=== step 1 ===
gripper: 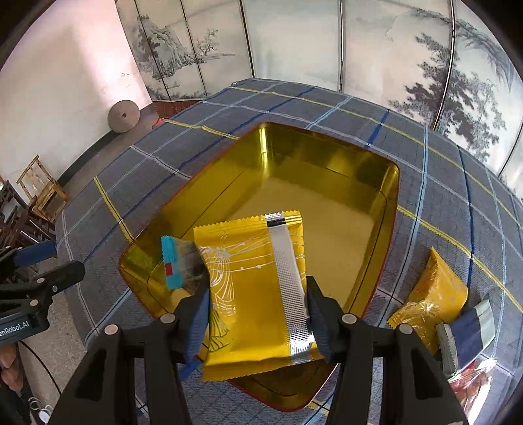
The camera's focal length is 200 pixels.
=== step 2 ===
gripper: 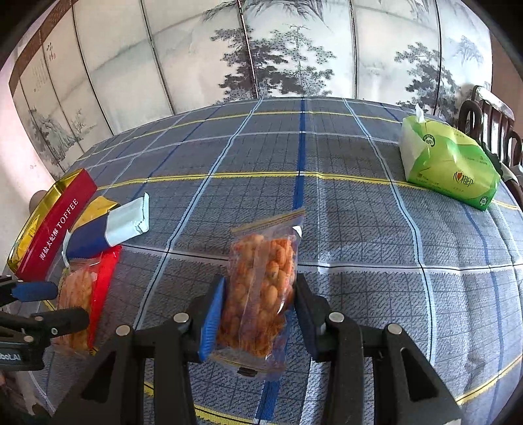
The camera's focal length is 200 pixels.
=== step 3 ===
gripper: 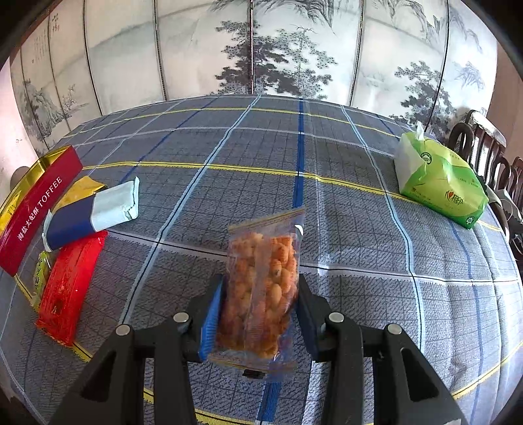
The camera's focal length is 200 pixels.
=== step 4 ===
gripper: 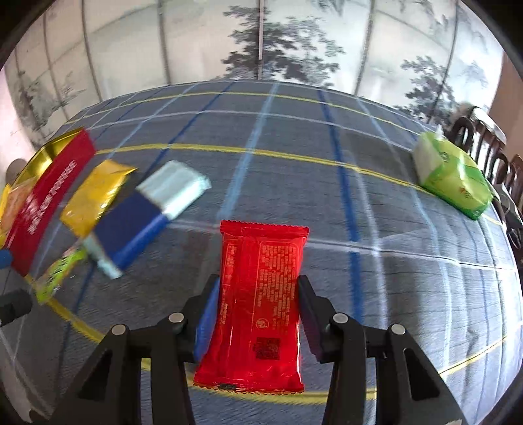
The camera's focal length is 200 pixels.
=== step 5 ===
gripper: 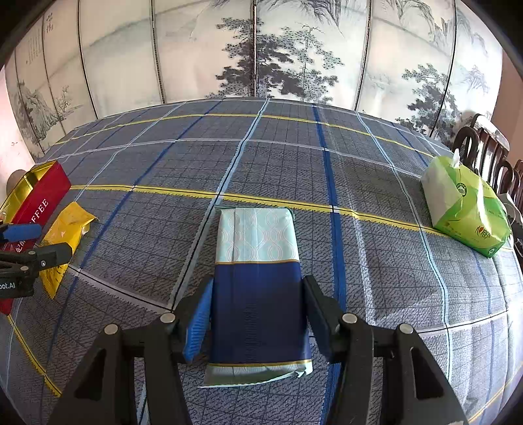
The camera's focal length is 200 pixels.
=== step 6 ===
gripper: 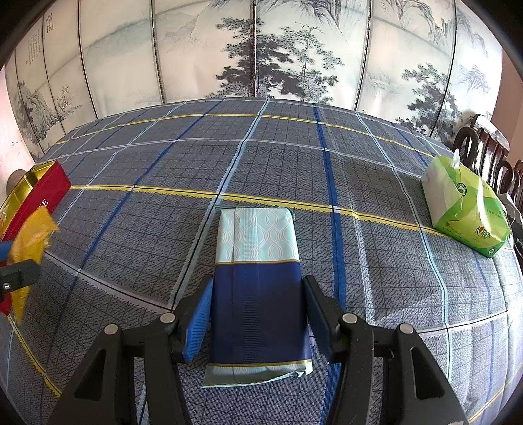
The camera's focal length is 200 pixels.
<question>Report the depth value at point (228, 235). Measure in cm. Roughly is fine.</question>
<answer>13</answer>
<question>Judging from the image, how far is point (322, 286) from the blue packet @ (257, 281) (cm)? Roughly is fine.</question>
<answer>5</answer>
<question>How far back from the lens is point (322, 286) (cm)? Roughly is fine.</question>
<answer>12</answer>
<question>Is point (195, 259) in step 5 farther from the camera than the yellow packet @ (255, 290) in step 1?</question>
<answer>yep</answer>
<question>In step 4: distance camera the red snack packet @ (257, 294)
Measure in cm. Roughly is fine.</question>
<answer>11</answer>
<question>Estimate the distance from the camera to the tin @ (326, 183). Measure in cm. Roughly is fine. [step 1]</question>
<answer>22</answer>
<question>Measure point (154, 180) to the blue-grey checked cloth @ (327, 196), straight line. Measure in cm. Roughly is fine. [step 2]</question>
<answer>22</answer>
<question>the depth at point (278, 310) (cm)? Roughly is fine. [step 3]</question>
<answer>9</answer>
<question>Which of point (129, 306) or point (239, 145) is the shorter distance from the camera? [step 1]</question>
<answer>point (129, 306)</answer>
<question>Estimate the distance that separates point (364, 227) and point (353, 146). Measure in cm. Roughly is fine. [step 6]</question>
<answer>16</answer>
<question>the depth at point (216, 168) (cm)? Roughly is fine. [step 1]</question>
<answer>20</answer>
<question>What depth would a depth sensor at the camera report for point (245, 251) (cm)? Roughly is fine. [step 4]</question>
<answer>12</answer>
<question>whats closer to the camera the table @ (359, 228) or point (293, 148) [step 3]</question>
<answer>table @ (359, 228)</answer>
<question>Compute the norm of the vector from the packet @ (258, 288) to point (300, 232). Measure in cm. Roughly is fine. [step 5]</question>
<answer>6</answer>
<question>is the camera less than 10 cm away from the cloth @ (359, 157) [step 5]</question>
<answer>nope</answer>
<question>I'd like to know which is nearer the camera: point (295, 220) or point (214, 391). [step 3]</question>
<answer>point (214, 391)</answer>
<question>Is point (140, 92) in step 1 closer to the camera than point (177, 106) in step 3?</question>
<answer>nope</answer>
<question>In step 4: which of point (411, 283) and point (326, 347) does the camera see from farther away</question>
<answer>point (411, 283)</answer>
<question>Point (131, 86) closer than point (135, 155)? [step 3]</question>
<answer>nope</answer>
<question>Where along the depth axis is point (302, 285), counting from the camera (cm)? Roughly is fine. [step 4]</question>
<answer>10</answer>
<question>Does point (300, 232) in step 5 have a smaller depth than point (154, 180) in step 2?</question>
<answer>yep</answer>
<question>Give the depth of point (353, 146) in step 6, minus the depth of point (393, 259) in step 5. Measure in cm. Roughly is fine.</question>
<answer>12</answer>
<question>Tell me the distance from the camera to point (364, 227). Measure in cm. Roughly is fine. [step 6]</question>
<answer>16</answer>
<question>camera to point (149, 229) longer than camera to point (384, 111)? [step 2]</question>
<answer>nope</answer>
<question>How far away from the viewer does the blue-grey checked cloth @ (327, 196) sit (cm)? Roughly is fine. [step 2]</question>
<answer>18</answer>
